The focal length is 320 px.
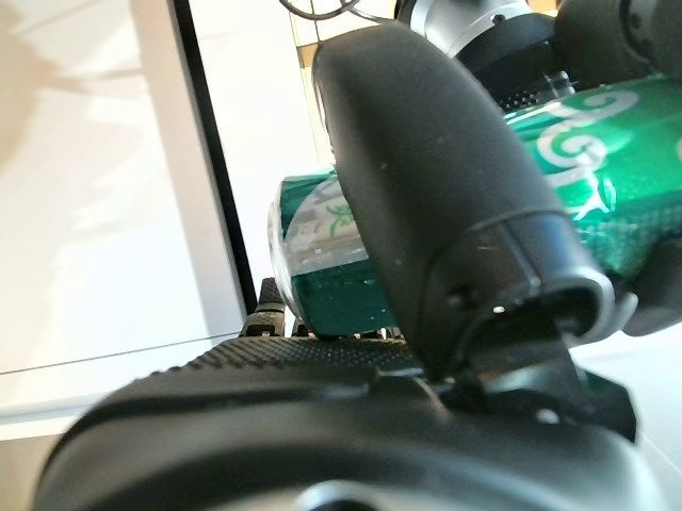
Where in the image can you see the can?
(330, 277)

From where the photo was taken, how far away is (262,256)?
0.363 metres
